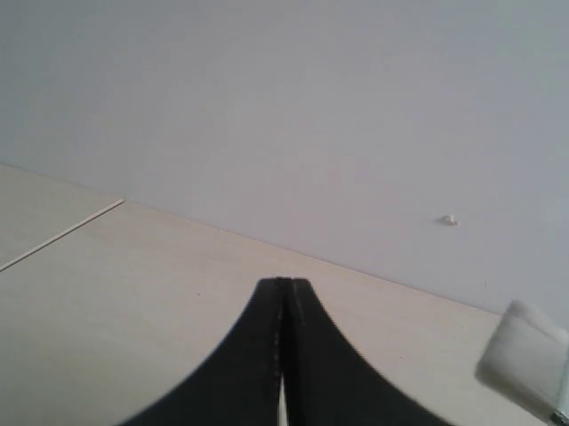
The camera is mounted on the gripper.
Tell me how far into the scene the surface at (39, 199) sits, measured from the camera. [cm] Somewhere near 71.0 cm.
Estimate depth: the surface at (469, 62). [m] It's roughly 0.561 m from the lens.
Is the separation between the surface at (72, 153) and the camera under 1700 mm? Yes.
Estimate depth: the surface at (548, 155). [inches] Maybe 22.9 in.
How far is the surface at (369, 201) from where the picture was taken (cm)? Its depth is about 66.5 cm.
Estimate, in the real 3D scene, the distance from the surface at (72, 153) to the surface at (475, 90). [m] Best guess: 0.644 m.
